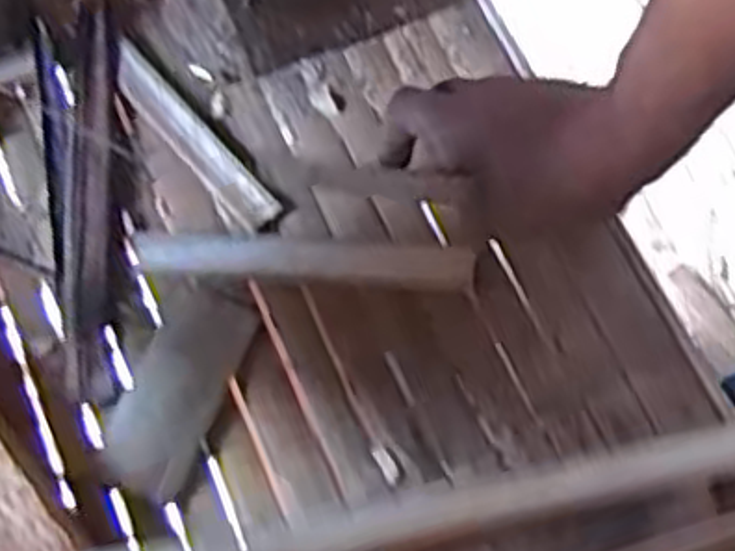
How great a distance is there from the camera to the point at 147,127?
65.8 centimetres

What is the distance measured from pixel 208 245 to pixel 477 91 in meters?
0.17

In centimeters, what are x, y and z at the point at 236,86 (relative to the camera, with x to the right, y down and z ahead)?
(-7.2, -10.4, 66.0)

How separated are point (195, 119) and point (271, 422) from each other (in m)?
0.18

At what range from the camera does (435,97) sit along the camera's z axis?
547 millimetres

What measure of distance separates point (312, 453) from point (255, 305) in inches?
3.25

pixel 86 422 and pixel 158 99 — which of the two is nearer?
pixel 86 422

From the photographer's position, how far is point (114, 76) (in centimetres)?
67.9

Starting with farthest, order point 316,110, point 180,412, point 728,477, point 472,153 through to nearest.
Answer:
point 316,110, point 180,412, point 472,153, point 728,477

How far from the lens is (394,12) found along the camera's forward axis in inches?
25.79

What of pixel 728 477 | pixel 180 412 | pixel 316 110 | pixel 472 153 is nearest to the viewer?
pixel 728 477

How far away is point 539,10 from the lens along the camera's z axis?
1.37m

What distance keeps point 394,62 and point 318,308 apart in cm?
14.6

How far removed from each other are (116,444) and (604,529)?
0.859ft

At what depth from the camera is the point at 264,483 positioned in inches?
22.42

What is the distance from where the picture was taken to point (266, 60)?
2.159ft

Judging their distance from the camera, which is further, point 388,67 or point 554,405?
point 388,67

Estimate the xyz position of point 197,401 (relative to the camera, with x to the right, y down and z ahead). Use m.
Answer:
(-0.082, 0.061, 0.583)

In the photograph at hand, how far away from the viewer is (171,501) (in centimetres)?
55.9

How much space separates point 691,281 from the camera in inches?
41.80

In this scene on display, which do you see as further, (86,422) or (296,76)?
(296,76)

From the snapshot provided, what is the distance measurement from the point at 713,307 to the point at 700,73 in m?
0.65

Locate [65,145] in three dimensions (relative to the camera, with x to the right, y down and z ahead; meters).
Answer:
(-0.161, -0.069, 0.646)
